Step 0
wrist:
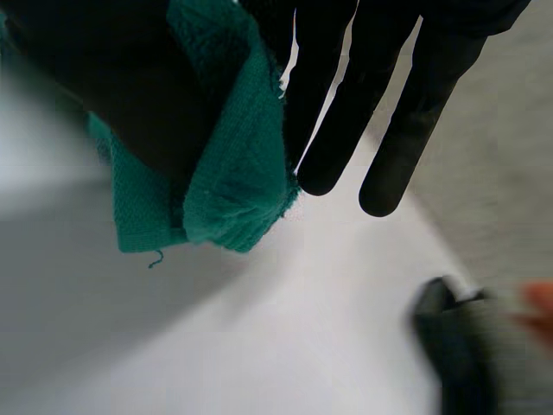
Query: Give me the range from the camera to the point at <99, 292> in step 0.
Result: 14.0 centimetres
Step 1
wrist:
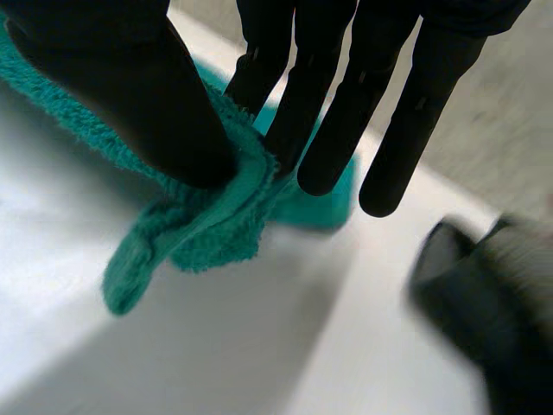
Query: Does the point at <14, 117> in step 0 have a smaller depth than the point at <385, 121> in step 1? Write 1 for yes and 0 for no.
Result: 1
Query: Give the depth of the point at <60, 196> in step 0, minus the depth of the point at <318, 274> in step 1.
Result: -5.2 centimetres
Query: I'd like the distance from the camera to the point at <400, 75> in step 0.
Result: 63.2 centimetres
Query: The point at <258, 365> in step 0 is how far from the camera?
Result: 17.5 centimetres
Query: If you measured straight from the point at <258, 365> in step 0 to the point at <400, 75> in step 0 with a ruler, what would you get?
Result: 61.1 centimetres
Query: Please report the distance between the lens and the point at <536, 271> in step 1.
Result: 19.9 centimetres
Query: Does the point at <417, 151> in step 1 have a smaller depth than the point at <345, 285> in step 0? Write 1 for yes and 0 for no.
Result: 1
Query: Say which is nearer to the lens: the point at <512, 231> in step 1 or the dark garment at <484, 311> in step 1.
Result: the dark garment at <484, 311> in step 1
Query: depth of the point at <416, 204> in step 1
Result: 38.7 centimetres
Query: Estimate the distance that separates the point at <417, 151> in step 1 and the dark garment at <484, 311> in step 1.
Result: 12.4 centimetres
